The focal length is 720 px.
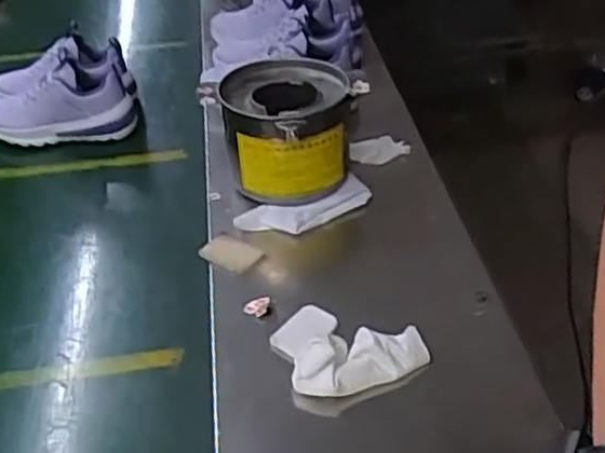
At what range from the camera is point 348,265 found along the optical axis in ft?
2.384

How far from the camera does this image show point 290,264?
28.77 inches

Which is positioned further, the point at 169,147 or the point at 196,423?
the point at 169,147

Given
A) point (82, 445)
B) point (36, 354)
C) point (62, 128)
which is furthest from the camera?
point (62, 128)

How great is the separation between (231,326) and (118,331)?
128 mm

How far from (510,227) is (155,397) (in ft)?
4.247

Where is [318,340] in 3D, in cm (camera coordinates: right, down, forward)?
(1.3, 9.4, 59.2)

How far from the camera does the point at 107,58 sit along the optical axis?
96.5 centimetres

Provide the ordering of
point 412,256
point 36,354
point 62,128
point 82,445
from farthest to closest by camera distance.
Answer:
point 62,128 → point 412,256 → point 36,354 → point 82,445

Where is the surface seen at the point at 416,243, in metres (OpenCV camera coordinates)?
(0.120, 0.018, 0.748)

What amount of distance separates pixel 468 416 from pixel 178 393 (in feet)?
0.841

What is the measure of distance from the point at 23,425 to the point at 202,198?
31.8cm

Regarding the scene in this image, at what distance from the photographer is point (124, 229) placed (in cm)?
80.0

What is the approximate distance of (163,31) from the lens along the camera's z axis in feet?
3.995

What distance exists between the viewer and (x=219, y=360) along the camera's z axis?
613 millimetres

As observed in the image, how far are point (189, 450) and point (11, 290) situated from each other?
28.0cm

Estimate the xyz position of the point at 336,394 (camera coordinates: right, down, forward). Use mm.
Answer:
(27, 135, 572)

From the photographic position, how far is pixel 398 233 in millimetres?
757

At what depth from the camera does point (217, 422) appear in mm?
558

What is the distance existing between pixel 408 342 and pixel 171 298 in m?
0.264

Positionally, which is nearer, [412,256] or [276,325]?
[276,325]

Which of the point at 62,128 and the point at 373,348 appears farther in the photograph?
the point at 62,128

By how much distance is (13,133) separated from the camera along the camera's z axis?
94.0 cm
